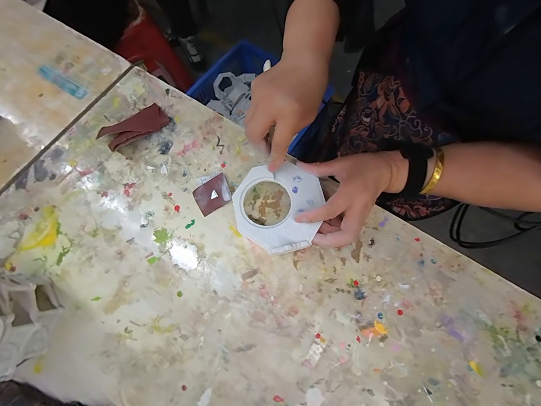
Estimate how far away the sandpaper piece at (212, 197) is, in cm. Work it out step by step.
Edges: (197, 204), (228, 185)
Actual span ≈ 5.3 cm
Span in pixels = sqrt((228 - 197)^2 + (204 - 185)^2) = 36 px
Focal length ≈ 230 px
Distance = focal length * actual span / span in pixels = 230 * 5.3 / 36 = 33.9 cm
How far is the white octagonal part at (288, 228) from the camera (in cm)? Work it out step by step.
Edges: (232, 202), (325, 202)
Actual span ≈ 11.8 cm
Span in pixels = 325 - 232 = 93 px
Distance = focal length * actual span / span in pixels = 230 * 11.8 / 93 = 29.2 cm
